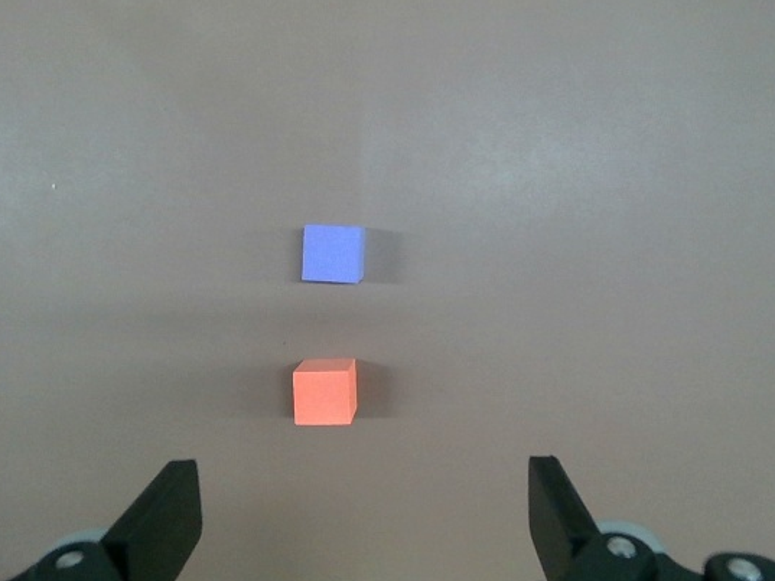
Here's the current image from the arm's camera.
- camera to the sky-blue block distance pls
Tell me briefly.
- Somewhere near 60.2 centimetres.
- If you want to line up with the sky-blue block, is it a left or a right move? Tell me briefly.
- Confirmed: left.
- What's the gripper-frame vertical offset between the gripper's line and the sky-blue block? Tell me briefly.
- Estimate: 2.6 centimetres up.
